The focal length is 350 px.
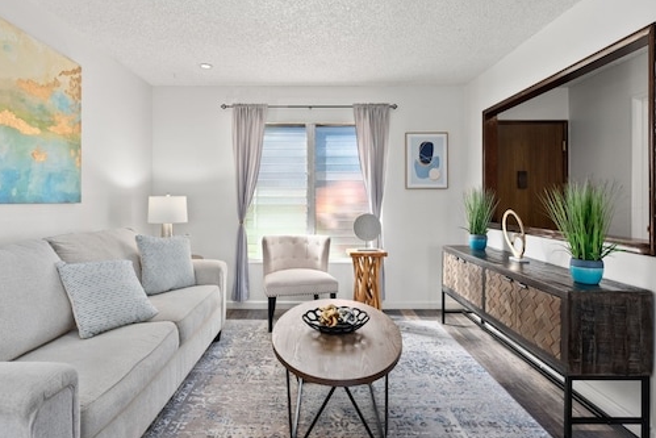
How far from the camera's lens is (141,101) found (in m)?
3.66

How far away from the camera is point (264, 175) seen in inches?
160

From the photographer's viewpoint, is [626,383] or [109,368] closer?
[109,368]

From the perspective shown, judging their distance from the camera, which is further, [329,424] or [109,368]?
[329,424]

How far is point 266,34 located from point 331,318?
7.04 feet

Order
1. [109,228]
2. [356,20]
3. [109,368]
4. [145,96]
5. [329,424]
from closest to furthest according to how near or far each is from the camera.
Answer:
[109,368] → [329,424] → [356,20] → [109,228] → [145,96]

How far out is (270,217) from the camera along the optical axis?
13.5 ft

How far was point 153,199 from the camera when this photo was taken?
337 cm

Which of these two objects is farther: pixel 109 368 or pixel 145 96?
pixel 145 96

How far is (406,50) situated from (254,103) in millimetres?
1782

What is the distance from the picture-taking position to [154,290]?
2630 mm

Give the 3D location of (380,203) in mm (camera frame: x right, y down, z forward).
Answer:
(581, -191, 4021)

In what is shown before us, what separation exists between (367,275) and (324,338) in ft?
5.74

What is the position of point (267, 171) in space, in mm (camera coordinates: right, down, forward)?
(-722, -565, 4078)

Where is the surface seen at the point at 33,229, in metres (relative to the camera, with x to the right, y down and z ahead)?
(-1.94, 0.07, 2.22)

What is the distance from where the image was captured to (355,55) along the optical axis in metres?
3.11

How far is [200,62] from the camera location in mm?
3189

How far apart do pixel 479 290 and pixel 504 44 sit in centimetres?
206

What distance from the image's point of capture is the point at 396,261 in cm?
414

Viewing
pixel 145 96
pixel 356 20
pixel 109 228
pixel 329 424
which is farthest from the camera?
pixel 145 96

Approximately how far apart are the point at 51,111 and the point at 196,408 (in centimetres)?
221

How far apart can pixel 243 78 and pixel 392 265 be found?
2.65 m

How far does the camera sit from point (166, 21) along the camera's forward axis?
242cm
